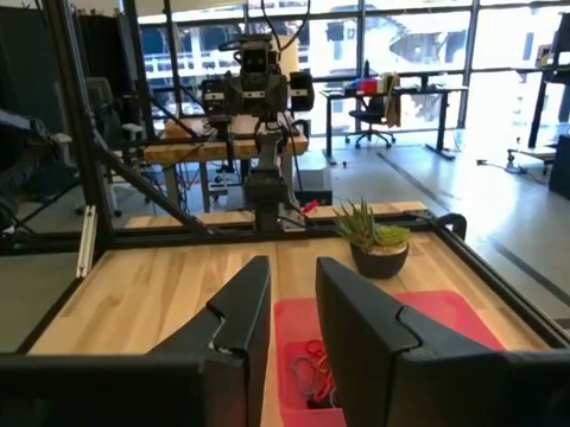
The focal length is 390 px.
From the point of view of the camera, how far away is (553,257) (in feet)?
7.638

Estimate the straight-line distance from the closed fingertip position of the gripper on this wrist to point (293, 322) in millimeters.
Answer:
451

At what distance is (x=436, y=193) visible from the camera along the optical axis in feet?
10.943

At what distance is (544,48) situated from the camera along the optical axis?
364.7 cm

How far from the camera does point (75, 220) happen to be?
283.9 centimetres

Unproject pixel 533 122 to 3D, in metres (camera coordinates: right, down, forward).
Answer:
(2.448, -0.895, 3.914)

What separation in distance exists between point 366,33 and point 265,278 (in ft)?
16.048

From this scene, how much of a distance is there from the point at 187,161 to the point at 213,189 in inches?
39.82

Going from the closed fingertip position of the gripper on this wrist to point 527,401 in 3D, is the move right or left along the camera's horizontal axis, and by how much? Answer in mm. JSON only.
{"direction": "right", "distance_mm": 19}

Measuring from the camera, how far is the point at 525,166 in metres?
3.932

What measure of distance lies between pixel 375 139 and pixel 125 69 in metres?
3.111

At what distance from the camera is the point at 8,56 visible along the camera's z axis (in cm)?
270.2

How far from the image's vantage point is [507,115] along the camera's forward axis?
4.694 m

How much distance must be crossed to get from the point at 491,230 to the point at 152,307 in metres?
2.603

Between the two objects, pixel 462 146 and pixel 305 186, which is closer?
pixel 305 186

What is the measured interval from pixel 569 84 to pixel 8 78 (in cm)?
456.1

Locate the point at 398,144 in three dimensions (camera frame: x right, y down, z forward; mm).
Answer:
(1402, -863, 4881)

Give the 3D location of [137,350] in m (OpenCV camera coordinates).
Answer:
(-0.209, 0.194, 0.535)

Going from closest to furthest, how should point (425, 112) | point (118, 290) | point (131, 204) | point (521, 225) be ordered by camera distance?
point (118, 290)
point (521, 225)
point (131, 204)
point (425, 112)

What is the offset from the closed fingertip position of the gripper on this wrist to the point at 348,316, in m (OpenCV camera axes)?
(0.009, 0.004, -0.028)

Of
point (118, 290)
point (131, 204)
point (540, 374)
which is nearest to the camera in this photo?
point (540, 374)

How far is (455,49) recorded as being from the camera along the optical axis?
4.499 meters

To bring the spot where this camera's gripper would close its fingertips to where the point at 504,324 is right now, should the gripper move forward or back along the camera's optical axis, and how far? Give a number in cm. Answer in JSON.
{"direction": "forward", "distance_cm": 46.3}

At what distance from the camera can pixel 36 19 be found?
114.53 inches

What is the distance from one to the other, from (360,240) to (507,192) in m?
3.148

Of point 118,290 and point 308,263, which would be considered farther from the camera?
point 308,263

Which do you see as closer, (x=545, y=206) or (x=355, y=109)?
(x=545, y=206)
